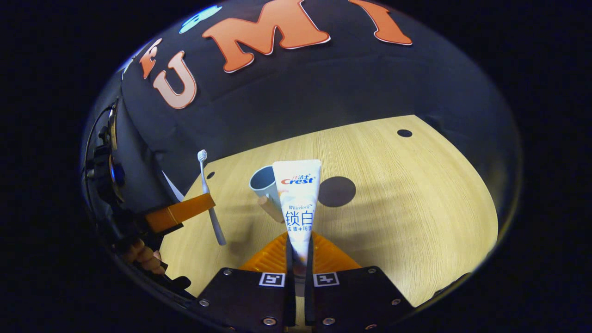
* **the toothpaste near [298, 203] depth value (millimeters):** 115
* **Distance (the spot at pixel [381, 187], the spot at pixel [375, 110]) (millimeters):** 358
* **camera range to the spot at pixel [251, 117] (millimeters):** 531
